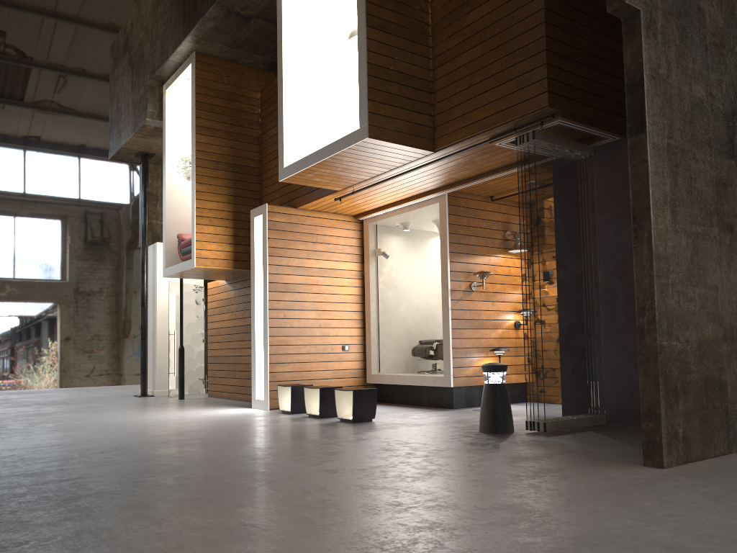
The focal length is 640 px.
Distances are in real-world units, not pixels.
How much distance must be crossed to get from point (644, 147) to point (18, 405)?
1100 cm

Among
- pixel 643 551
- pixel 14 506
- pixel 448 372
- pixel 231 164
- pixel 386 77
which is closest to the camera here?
pixel 643 551

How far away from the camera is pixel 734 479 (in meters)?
3.92

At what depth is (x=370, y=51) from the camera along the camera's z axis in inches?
267

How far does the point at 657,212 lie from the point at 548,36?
244 cm

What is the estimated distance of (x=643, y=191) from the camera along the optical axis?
176 inches

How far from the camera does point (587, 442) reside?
5.58 metres

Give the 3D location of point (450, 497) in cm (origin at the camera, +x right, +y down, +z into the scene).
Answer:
(46, 107, 359)

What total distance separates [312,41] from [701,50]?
203 inches

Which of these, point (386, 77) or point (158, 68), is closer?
point (386, 77)

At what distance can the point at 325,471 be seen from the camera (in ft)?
14.7

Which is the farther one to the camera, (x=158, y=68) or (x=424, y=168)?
(x=158, y=68)

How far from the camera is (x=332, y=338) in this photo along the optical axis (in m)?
10.1

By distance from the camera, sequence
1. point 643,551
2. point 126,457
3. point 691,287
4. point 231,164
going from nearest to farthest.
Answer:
point 643,551 → point 691,287 → point 126,457 → point 231,164

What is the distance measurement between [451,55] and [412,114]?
0.77 m

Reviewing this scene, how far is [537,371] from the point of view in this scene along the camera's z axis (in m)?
6.24

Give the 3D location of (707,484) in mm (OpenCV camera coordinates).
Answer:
(2020, 1051, 3795)

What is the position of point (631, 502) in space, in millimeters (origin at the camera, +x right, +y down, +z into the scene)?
(1402, 1036, 3397)

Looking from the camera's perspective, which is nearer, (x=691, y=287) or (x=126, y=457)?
(x=691, y=287)

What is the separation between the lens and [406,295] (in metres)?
10.8

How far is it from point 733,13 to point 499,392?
3.88 m

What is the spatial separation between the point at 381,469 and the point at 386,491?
725mm

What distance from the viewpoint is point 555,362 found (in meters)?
6.29
